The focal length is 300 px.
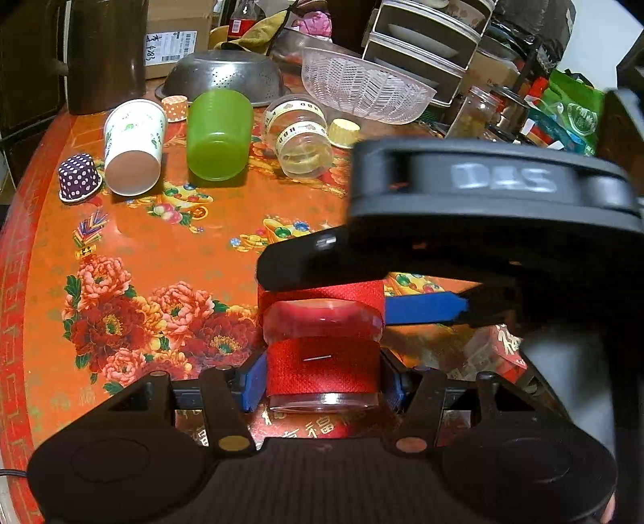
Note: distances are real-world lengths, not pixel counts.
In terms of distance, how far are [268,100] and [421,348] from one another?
43.5 cm

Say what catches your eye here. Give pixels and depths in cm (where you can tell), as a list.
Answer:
- white mesh basket [362,91]
- orange floral table [161,242]: 20.2 cm
- green cup [219,135]: 21.7 cm
- clear cup [322,355]
- white paper cup [135,147]: 18.5 cm
- steel colander [223,75]: 36.2 cm

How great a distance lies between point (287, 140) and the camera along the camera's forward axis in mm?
249

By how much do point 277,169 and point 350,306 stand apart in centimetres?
22.2

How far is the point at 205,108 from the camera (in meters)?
0.226

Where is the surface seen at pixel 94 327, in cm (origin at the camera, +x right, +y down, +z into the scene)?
(-14.4, 2.6, 14.9)

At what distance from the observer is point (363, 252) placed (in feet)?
0.263

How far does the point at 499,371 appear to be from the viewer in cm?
21.0

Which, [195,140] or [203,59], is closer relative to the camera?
[195,140]

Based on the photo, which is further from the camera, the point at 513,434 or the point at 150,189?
the point at 150,189

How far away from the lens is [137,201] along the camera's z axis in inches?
8.68

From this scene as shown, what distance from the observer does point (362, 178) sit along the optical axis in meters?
0.063

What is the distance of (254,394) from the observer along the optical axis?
0.114 meters

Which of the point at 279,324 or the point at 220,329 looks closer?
the point at 279,324

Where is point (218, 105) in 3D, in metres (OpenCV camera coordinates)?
(-0.095, -0.166, 0.229)

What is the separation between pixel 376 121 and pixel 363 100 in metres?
0.060

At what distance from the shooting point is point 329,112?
432 mm

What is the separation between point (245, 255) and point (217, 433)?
16.6cm
